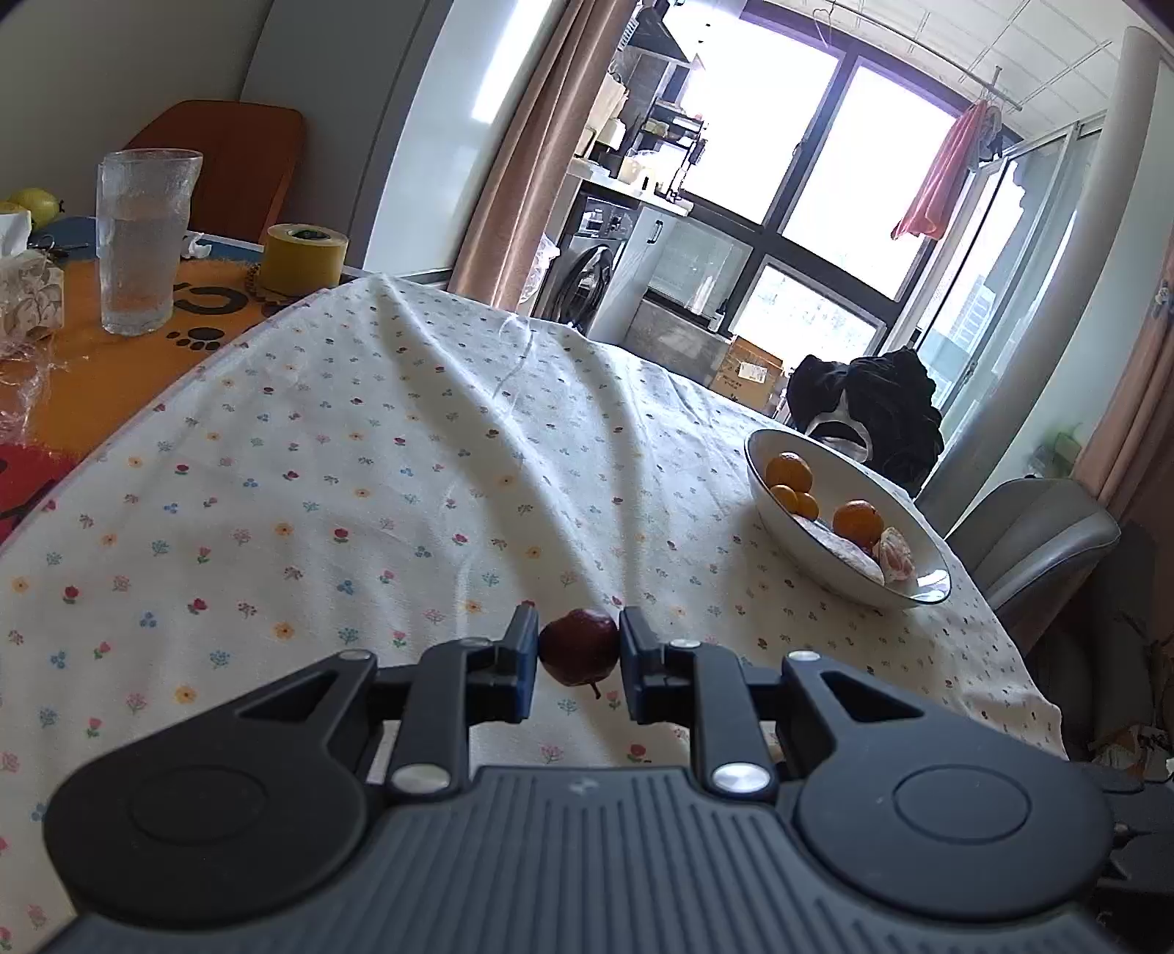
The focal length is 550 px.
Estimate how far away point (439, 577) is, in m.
0.23
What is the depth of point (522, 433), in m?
0.36
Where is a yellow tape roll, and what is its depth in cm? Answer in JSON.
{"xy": [303, 256], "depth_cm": 40.2}
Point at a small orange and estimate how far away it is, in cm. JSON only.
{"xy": [789, 468], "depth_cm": 40.8}
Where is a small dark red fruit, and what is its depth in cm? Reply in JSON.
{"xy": [580, 643], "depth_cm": 13.1}
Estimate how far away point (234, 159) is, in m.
0.73
